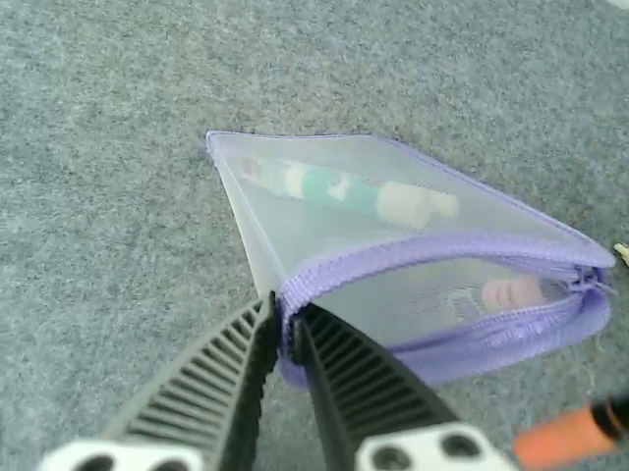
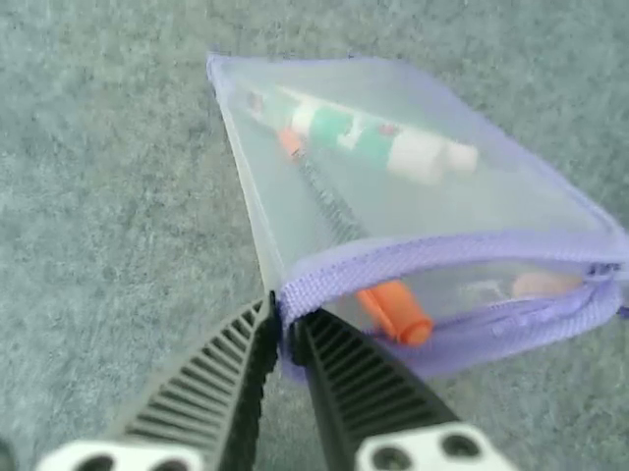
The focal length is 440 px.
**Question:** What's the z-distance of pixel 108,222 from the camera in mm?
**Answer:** It's roughly 253 mm from the lens.

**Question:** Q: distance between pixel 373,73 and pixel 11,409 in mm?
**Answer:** I'd say 285 mm.

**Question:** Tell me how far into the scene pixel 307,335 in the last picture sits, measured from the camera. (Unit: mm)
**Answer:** Looks like 111 mm.

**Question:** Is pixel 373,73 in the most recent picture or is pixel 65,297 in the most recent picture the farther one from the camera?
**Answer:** Pixel 373,73 in the most recent picture, it's more distant.

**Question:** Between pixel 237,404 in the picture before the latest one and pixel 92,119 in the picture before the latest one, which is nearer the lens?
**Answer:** Pixel 237,404 in the picture before the latest one is nearer the lens.

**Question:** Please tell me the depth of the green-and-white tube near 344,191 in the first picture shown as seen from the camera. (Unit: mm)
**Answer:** It's 285 mm away.

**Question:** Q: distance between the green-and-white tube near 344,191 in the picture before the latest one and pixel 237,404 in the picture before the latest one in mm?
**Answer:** Somewhere around 208 mm.

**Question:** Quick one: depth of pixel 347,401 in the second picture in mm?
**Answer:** About 89 mm from the camera.

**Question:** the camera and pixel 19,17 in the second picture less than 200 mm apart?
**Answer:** no

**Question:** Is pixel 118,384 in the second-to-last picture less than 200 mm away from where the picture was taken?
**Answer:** no

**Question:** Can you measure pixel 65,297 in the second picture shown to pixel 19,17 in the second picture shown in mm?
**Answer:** It's about 166 mm.

